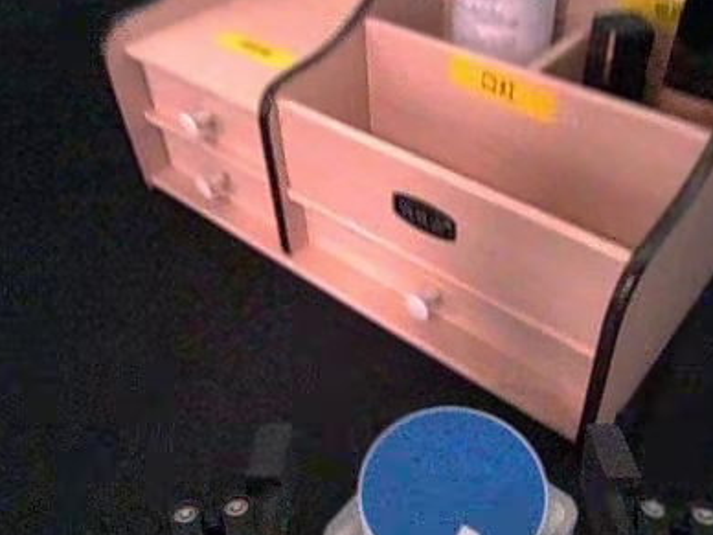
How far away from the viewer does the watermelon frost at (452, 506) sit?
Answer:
20.2cm
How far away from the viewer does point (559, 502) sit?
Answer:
22.1cm
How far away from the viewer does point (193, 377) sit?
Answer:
31.3cm
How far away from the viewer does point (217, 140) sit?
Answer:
35.7cm
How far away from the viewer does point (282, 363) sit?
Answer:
31.5cm
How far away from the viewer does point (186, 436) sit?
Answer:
29.2cm
